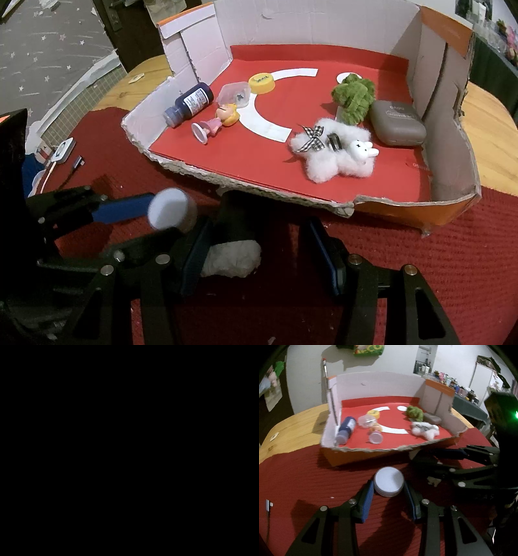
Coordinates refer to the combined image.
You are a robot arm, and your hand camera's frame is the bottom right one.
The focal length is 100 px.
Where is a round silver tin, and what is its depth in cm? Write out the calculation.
Position in the image: (388, 478)
Endpoints: (389, 466), (389, 497)
Apparent size = 497 - 466 = 31 px
Actual size ≈ 4.1 cm
Distance = focal length × actual size / apparent size = 100 × 4.1 / 31 = 13.2 cm
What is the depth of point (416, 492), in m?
0.093
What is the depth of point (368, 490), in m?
0.099
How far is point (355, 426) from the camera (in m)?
0.195
